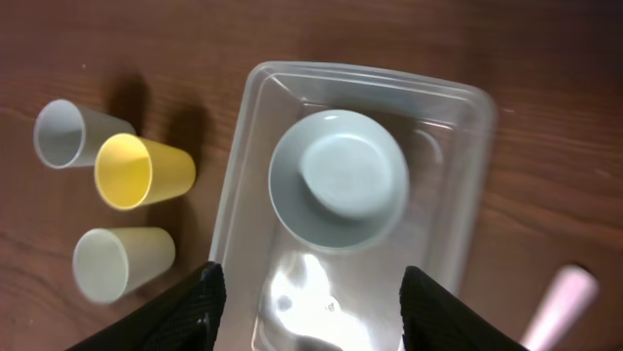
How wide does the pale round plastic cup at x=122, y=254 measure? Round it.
0.07 meters
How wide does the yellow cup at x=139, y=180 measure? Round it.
0.06 meters
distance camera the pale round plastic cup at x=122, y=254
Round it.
0.34 meters
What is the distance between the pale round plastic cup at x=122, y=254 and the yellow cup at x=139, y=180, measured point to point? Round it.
0.08 meters
